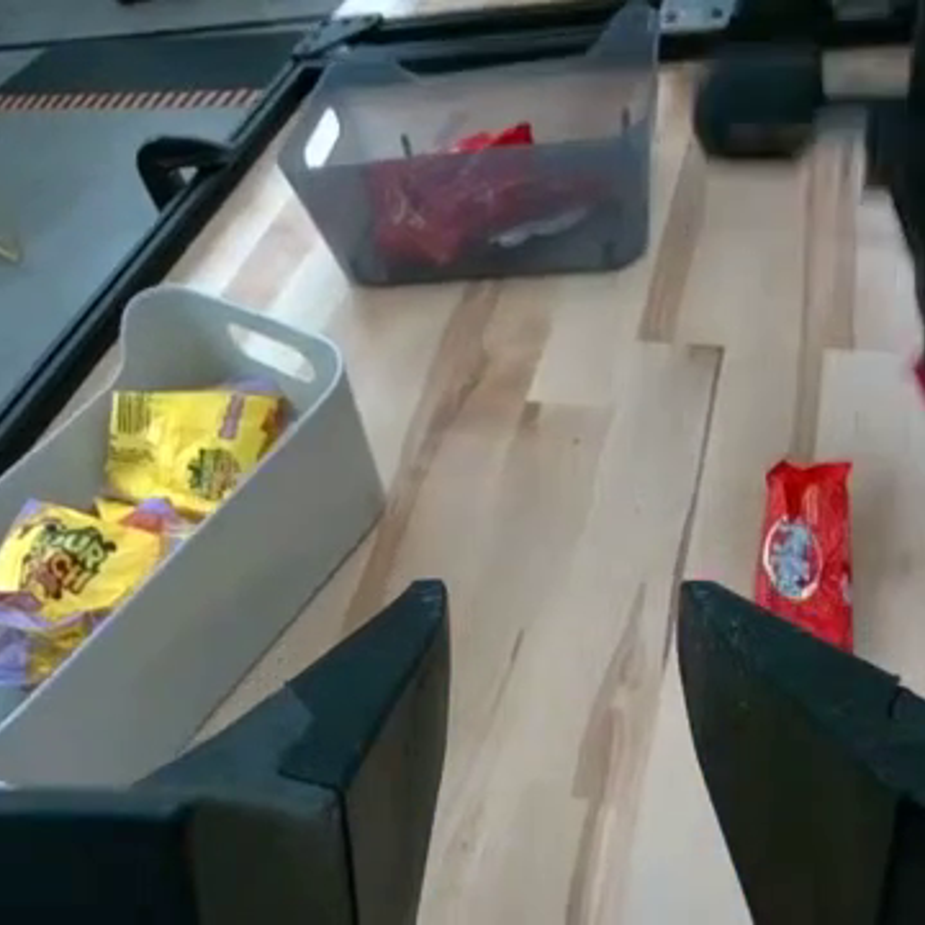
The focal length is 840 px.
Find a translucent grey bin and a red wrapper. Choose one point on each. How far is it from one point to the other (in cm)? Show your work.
Translucent grey bin: pixel (435, 209), depth: about 43.0 cm
Red wrapper: pixel (805, 574), depth: about 29.5 cm
Gap in the image plane: about 22.2 cm
Depth gap = 43.0 - 29.5 = 13.5 cm
Distance = sqrt(gap in the image plane^2 + depth gap^2) = sqrt(22.2^2 + 13.5^2) = 26.0 cm
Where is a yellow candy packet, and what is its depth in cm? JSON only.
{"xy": [188, 438], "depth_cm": 36.8}
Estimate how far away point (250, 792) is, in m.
0.06
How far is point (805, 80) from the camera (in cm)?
26.2
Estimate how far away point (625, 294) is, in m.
0.43
